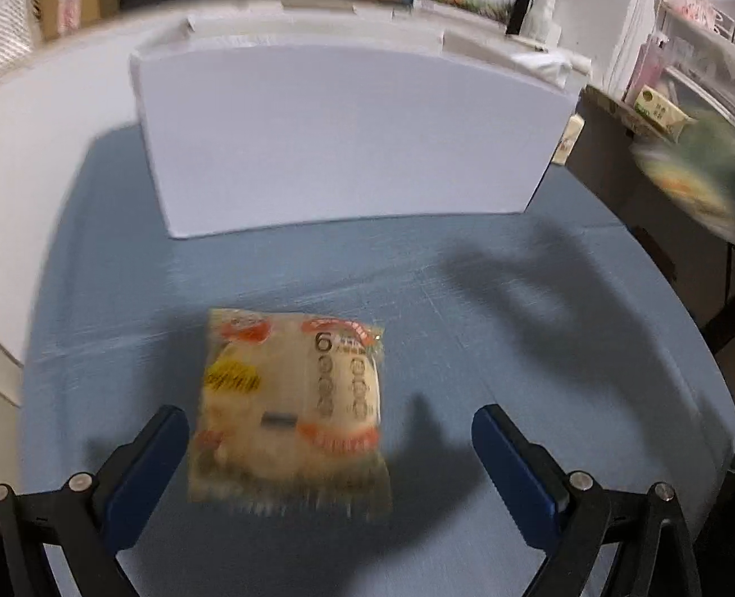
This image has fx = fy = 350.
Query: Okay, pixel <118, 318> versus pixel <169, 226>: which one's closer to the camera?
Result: pixel <118, 318>
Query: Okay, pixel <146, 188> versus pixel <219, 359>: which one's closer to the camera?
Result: pixel <219, 359>
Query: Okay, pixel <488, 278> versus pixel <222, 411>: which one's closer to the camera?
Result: pixel <222, 411>
